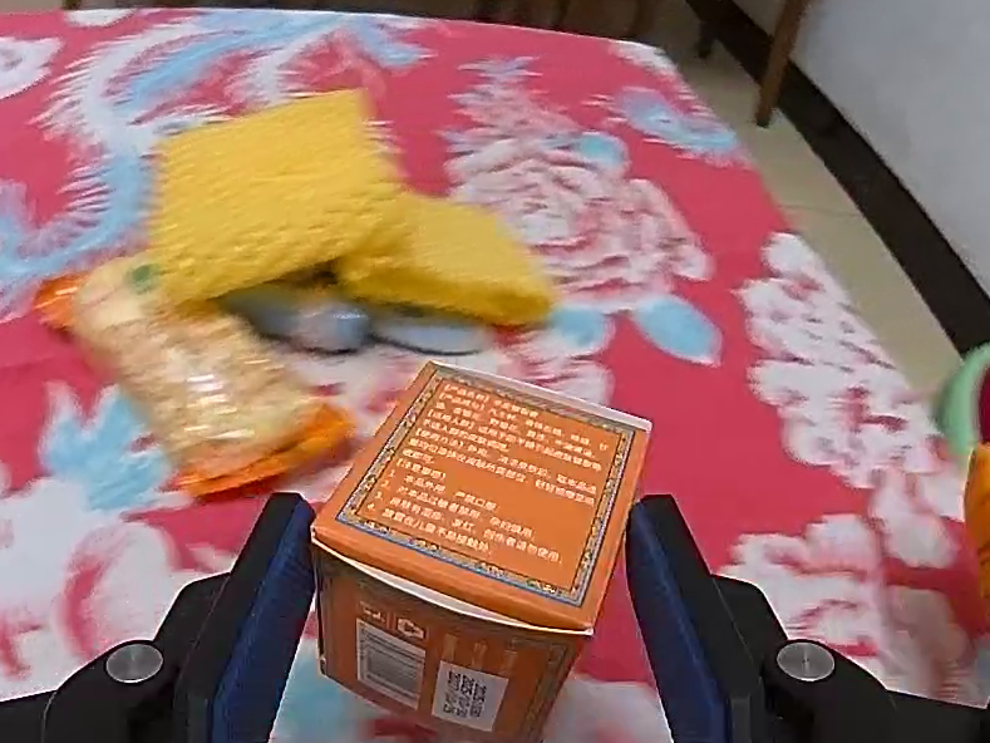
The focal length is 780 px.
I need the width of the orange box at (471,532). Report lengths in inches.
Approximately 1.7 in.
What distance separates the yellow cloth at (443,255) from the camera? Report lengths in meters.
I'd say 0.256 m.
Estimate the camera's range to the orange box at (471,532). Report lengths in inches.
It's 4.4 in away.
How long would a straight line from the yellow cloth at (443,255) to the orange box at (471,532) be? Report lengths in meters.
Roughly 0.153 m.
